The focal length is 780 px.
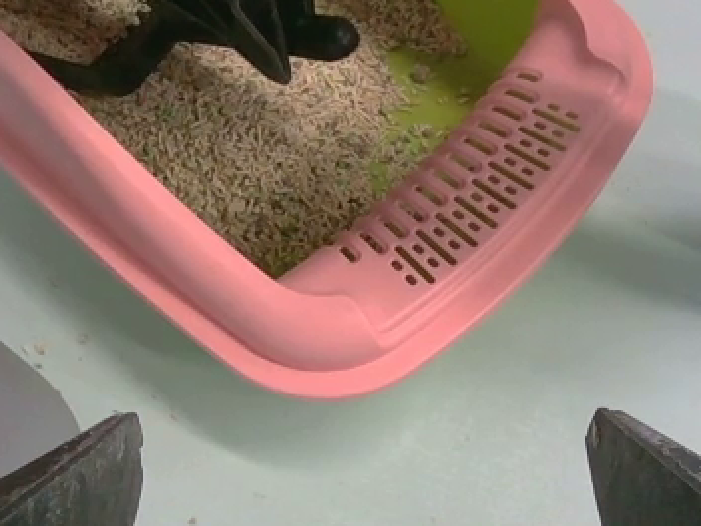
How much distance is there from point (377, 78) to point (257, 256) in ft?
0.46

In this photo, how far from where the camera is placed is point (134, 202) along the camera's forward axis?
0.34 m

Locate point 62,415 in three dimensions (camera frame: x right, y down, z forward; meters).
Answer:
(-0.148, 0.079, 0.400)

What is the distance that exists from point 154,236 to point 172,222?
11mm

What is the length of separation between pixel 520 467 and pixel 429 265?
0.13 m

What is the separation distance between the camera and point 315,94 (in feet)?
1.56

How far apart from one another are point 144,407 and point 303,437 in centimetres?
8.9

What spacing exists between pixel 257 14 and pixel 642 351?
0.27 metres

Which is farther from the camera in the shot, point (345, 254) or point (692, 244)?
point (692, 244)

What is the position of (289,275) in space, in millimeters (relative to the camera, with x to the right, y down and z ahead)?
(-27, 6, 353)

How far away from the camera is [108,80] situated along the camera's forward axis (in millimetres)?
434

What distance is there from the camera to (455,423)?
1.357 ft

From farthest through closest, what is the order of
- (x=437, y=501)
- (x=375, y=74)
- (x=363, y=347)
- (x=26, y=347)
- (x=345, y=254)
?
(x=375, y=74)
(x=26, y=347)
(x=437, y=501)
(x=345, y=254)
(x=363, y=347)

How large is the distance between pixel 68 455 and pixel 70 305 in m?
0.36

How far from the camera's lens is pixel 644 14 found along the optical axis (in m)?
0.51

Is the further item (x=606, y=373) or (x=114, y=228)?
(x=606, y=373)

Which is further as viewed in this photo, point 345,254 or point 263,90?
point 263,90

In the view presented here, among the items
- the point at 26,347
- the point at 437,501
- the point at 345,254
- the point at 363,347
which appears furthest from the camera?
the point at 26,347

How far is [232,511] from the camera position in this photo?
1.314ft

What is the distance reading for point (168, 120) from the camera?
1.497 ft

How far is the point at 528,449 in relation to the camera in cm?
40.6

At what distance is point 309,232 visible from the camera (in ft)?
1.50

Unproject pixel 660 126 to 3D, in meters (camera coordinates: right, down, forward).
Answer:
(0.192, -0.084, 0.480)
